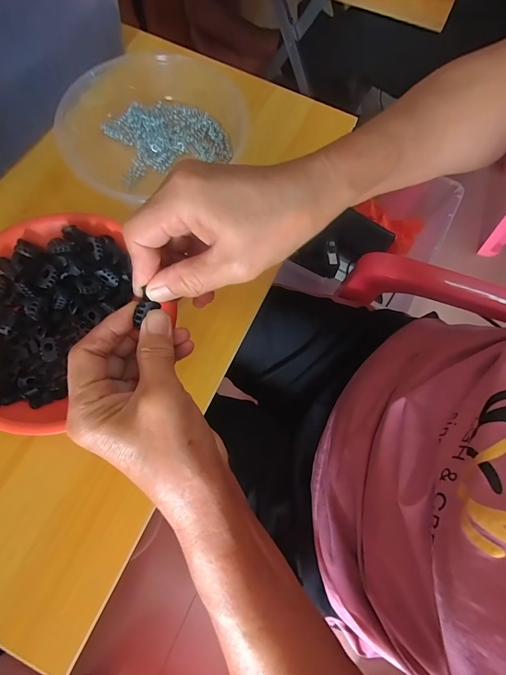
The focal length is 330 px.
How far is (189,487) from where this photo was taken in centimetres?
17.7

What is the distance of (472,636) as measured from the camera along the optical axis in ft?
0.474

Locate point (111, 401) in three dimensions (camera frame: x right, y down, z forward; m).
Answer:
(-0.081, 0.036, 0.188)

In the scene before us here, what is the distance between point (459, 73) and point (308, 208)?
0.527 ft

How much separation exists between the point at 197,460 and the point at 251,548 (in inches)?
2.71

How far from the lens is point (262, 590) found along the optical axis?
193mm

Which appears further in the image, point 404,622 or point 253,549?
point 404,622

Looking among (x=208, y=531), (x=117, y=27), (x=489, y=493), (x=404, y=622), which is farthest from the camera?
(x=117, y=27)

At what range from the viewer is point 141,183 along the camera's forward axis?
13.74 inches

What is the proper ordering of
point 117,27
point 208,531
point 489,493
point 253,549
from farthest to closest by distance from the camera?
point 117,27, point 253,549, point 208,531, point 489,493

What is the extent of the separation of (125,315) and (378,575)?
0.920 feet

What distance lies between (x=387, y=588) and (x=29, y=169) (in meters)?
0.519

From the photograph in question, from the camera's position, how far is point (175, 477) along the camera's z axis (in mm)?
177

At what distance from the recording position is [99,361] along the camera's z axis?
19.9 centimetres

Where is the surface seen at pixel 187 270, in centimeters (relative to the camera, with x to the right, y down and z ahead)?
(-3.9, -4.0, 19.6)

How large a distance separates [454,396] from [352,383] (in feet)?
0.413

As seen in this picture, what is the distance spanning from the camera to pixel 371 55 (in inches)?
26.08

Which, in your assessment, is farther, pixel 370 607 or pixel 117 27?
pixel 117 27

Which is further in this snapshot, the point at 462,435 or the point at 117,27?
the point at 117,27

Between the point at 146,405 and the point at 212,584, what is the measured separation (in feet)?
0.344

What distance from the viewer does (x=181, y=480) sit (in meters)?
0.176

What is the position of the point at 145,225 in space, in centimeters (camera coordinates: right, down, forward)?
(-6.0, -6.2, 18.4)

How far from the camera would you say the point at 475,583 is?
5.96 inches
